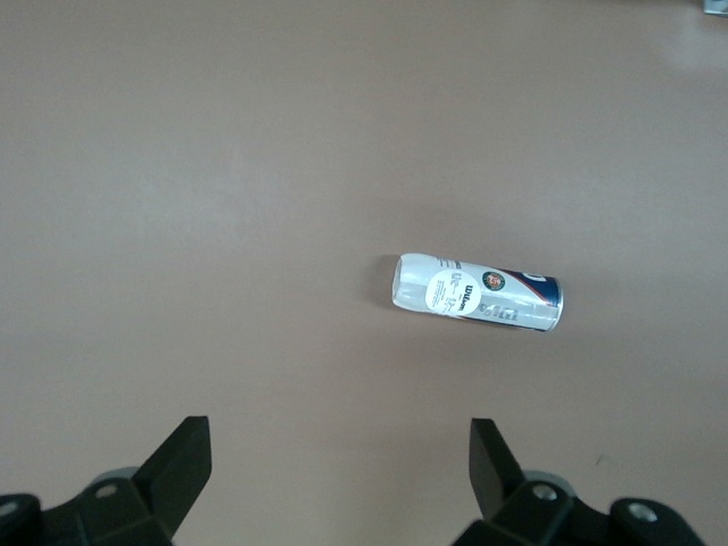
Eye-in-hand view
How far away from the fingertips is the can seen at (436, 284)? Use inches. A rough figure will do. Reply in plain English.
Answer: The straight-line distance between the gripper tips and the can seen at (436, 284) is 16 inches.
